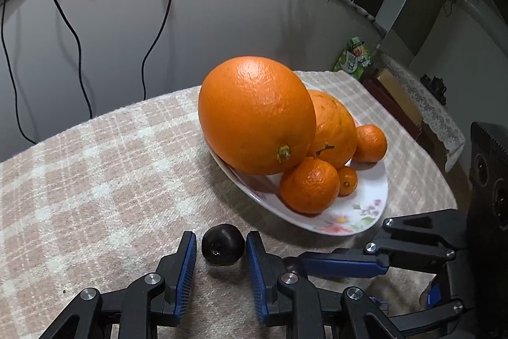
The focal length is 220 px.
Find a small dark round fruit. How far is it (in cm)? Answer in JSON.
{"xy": [223, 245], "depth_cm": 11.1}
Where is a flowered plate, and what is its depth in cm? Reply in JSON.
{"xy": [350, 226], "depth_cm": 12.4}
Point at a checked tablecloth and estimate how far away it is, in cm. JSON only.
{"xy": [68, 194], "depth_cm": 12.5}
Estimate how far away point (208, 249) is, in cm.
11.3
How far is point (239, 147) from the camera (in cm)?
9.8
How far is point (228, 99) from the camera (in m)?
0.093
